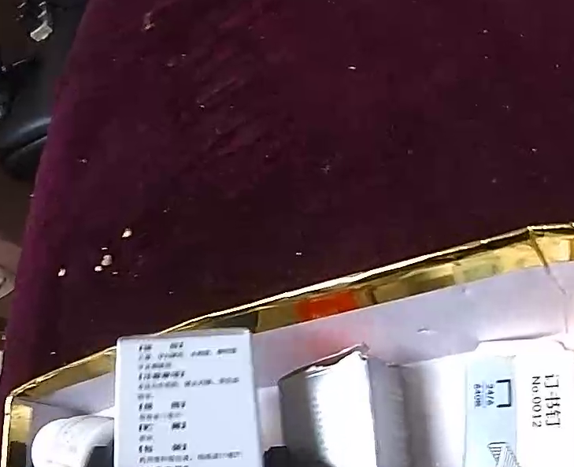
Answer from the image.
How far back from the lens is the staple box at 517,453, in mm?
around 98 millimeters
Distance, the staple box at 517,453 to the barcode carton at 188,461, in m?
around 0.078 meters
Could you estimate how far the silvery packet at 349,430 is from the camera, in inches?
around 4.3 inches
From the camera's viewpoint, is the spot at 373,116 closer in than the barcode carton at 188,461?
no
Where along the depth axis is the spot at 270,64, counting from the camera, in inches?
around 8.9 inches
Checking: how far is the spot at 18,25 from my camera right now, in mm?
around 1158 millimeters
